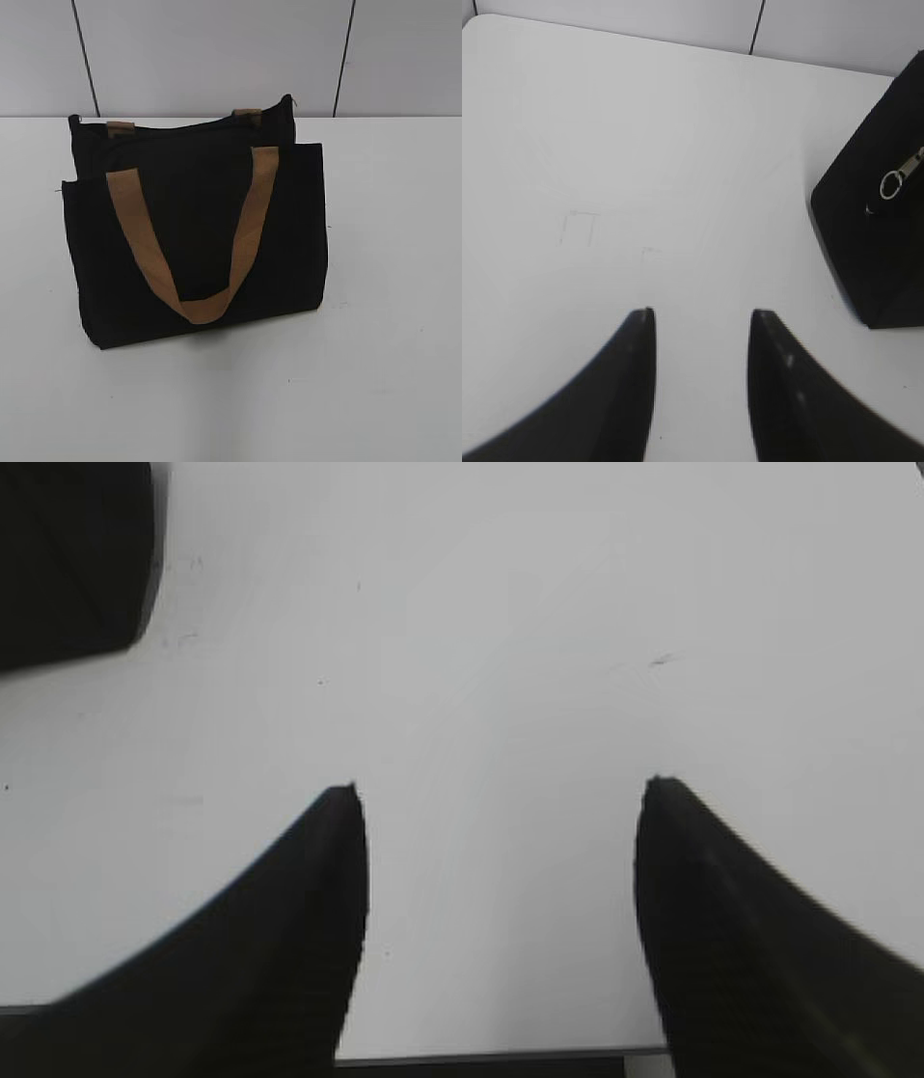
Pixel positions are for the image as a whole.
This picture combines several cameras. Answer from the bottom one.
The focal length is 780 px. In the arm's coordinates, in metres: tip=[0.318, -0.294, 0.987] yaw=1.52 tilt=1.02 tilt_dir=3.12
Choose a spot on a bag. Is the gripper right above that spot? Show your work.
Bag: pixel (64, 506)
Where the gripper would land: (521, 1063)
Gap right in the image ≈ -0.201 m
Gap up in the image ≈ 0.223 m
Image right, in the arm's axes = (cos(yaw), sin(yaw)) = (cos(1.52), sin(1.52)) = (0.051, 0.999)
Image up, in the arm's axes = (-sin(yaw), cos(yaw)) = (-0.999, 0.051)
Move = gap right × image right + gap up × image up = -0.201 × (0.051, 0.999) + 0.223 × (-0.999, 0.051) = (-0.233, -0.189) m
Target = tip + move = (0.318, -0.294) + (-0.233, -0.189) = (0.085, -0.483) m
Length of the move = √((-0.233)² + (-0.189)²) = 0.300 m
Lined up (within 0.02 m)? 0.300 ≥ 0.02, so no
